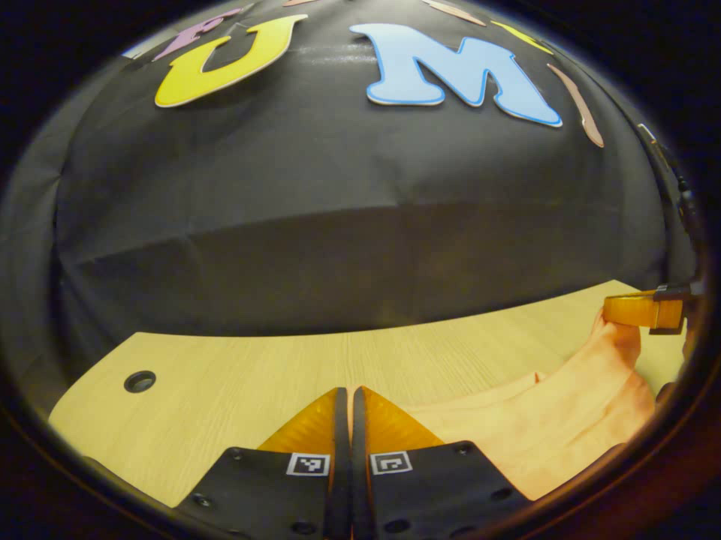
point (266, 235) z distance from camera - 29.0 cm
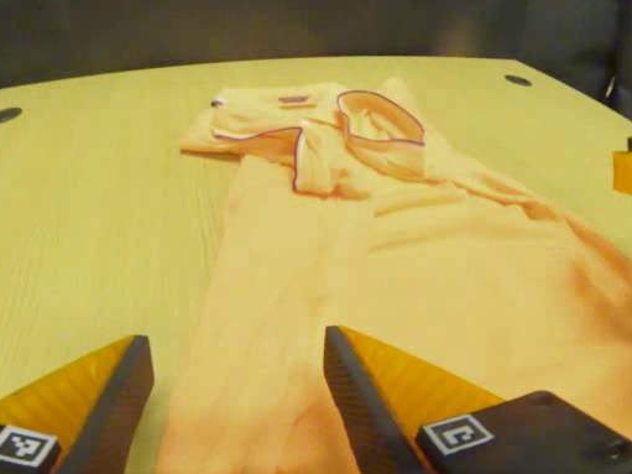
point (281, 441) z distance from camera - 17.0 cm
